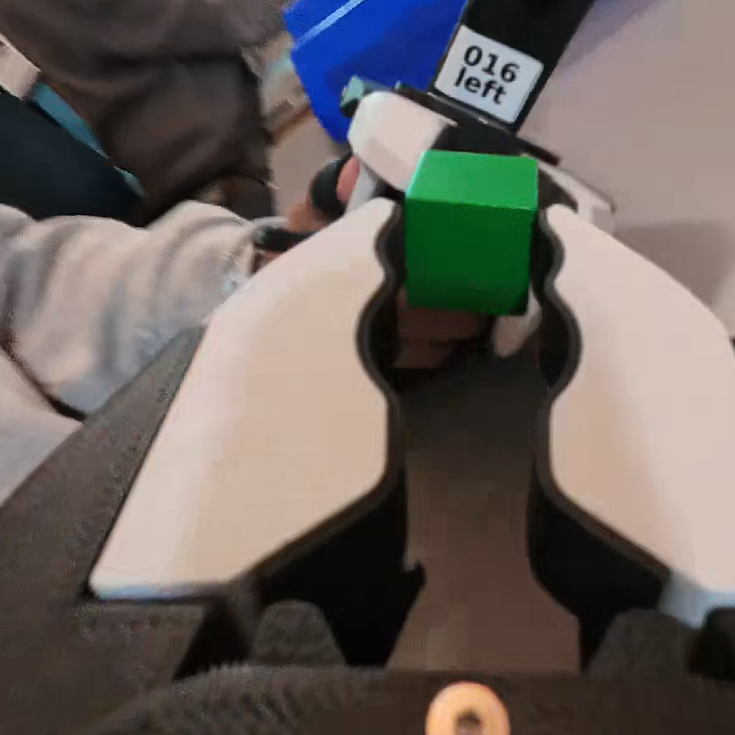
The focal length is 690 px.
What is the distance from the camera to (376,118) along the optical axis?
0.576ft

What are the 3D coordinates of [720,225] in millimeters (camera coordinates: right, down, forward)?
(139, -56, 247)

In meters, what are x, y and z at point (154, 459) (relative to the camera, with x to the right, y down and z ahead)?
(-0.022, 0.009, 0.083)

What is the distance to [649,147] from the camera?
308mm

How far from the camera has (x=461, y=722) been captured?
5.8 cm

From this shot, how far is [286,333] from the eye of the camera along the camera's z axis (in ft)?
0.318

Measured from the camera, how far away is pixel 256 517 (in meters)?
0.076

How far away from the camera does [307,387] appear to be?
0.292ft

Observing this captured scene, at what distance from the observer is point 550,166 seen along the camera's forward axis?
0.770 ft

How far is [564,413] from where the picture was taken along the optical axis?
0.082m

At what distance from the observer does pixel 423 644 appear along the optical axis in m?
0.226
